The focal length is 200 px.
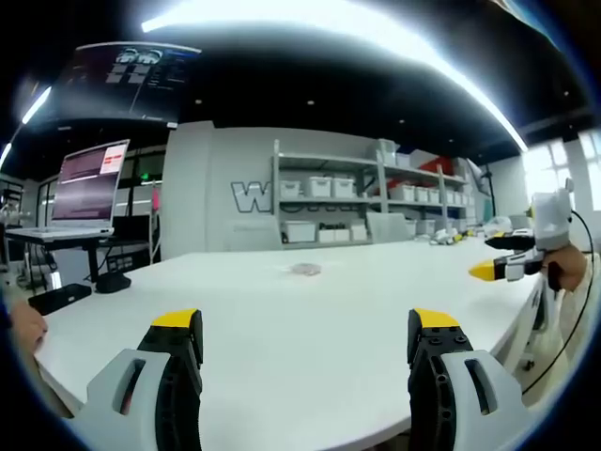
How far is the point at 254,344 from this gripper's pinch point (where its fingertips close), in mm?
108

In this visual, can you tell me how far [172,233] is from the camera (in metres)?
2.31

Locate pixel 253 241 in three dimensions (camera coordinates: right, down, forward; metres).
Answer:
(-0.389, 0.109, 1.479)

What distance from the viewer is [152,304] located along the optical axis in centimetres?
24.5

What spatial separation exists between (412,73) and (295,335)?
3.12m

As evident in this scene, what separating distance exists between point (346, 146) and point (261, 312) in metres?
3.63

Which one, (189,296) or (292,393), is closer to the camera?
(292,393)

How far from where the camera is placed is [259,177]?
290.8cm

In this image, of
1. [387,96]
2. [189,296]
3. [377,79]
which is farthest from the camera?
[387,96]

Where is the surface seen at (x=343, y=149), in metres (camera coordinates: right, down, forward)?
(0.700, -1.386, 3.387)

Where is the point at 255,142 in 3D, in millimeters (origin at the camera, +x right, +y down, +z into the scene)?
(-774, -1339, 2921)

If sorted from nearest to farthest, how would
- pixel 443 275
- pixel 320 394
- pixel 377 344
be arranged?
1. pixel 320 394
2. pixel 377 344
3. pixel 443 275

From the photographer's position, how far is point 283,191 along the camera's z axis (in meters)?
2.52

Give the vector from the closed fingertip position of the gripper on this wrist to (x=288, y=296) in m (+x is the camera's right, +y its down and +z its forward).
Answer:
(-0.027, 0.079, 0.230)

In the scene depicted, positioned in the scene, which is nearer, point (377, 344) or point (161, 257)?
point (377, 344)

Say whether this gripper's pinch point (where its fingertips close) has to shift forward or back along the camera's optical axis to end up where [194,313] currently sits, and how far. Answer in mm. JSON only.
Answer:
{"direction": "back", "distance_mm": 26}

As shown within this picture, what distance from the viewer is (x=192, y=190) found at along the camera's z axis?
2.45 m

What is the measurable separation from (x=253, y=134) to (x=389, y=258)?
9.690ft

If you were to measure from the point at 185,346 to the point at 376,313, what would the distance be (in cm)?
25.3

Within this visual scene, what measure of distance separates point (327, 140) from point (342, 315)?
3485 mm

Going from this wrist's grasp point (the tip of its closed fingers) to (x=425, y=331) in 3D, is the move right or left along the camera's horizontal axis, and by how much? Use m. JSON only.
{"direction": "right", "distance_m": 0.063}

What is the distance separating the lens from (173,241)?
231.1 centimetres

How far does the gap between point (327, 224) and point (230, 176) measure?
1672 millimetres

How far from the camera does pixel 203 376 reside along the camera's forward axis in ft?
0.38

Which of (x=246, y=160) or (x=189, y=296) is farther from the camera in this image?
(x=246, y=160)

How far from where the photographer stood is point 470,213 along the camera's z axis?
3.93 m

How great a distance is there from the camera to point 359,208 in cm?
332.1
